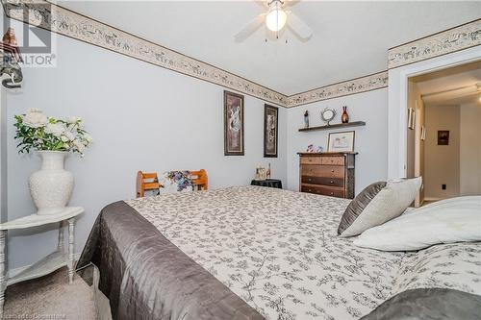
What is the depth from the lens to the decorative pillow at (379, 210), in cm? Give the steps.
Edge pixels: (340, 221), (422, 182)
True size across the view ≈ 42.8 cm
Size in pixels = sqrt((422 - 340)^2 + (221 - 182)^2) = 91 px
Focal length ≈ 210 px
Depth = focal length * true size / size in pixels = 210 * 42.8 / 91 = 98.8 cm
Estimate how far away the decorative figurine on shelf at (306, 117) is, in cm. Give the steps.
Edge pixels: (306, 110), (306, 127)
True size across the view ≈ 37.5 cm
Size in pixels = 127 - 110 = 17 px
Depth = focal length * true size / size in pixels = 210 * 37.5 / 17 = 463.2 cm
